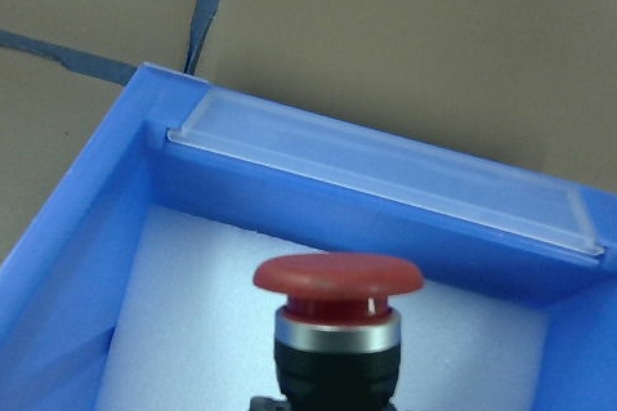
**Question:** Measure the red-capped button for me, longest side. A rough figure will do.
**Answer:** 37 millimetres

